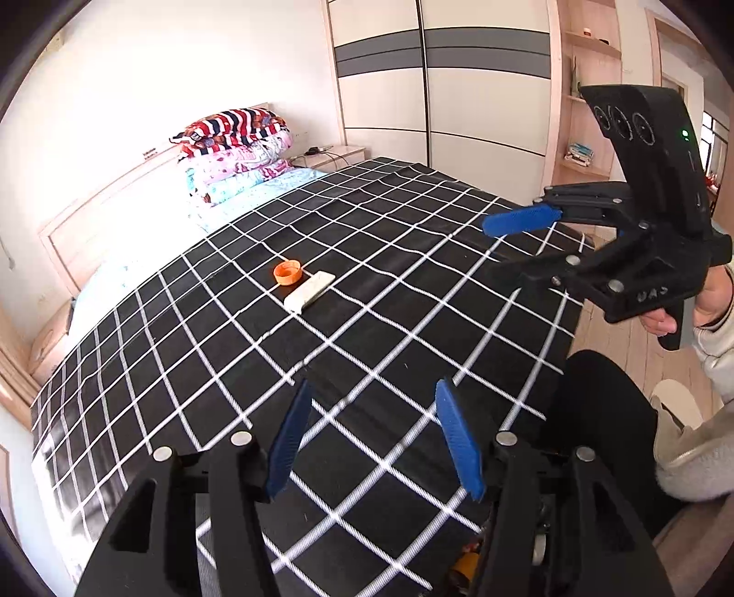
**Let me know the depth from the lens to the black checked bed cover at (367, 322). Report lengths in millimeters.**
Roughly 249 millimeters.

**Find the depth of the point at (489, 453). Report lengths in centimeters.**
Maybe 7.2 centimeters.

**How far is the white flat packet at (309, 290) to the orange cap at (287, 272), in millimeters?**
43 millimeters

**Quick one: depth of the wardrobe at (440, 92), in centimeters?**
Approximately 135.3 centimeters.

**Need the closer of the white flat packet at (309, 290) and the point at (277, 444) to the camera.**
Should be the point at (277, 444).

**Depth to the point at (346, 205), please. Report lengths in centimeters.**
40.9 centimeters or so.

